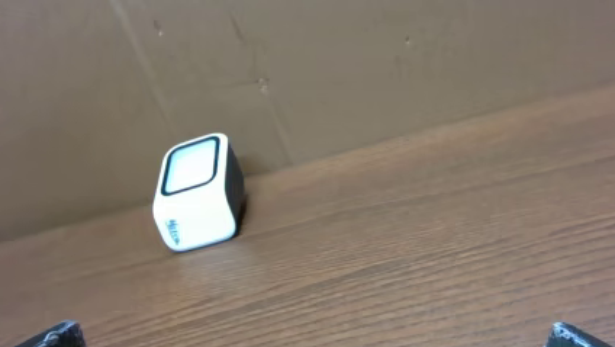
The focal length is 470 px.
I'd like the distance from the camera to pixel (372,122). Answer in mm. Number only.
620

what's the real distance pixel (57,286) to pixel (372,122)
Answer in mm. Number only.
446

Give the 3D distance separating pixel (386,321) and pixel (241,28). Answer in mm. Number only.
403

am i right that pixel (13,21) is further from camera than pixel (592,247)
Yes

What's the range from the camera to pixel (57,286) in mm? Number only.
578

